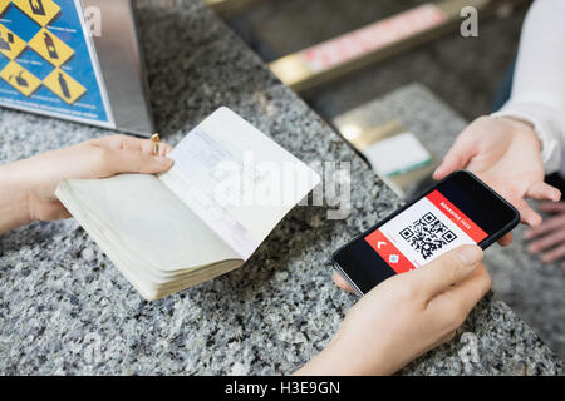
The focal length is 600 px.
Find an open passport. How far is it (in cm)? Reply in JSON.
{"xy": [191, 206], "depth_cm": 43.7}
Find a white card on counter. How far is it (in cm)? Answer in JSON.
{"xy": [397, 154], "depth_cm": 74.1}
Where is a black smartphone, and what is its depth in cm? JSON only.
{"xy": [426, 231], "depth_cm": 43.7}
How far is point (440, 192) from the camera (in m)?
0.452
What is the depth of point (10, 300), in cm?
43.2
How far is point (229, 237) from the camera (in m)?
0.426
